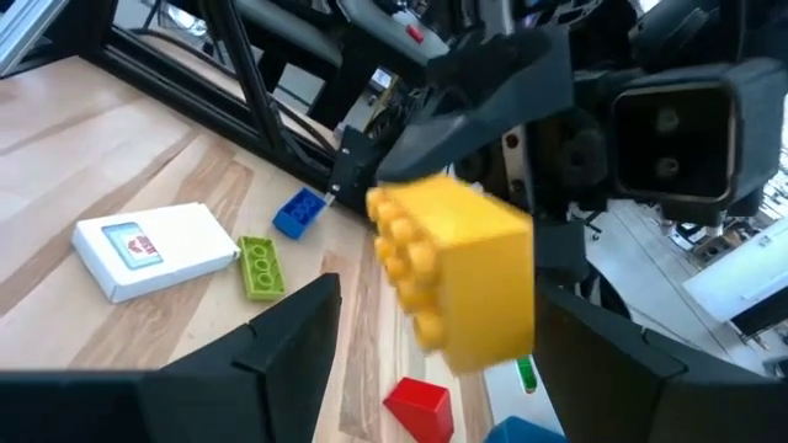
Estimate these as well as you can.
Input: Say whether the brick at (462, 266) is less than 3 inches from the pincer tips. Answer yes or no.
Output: Yes
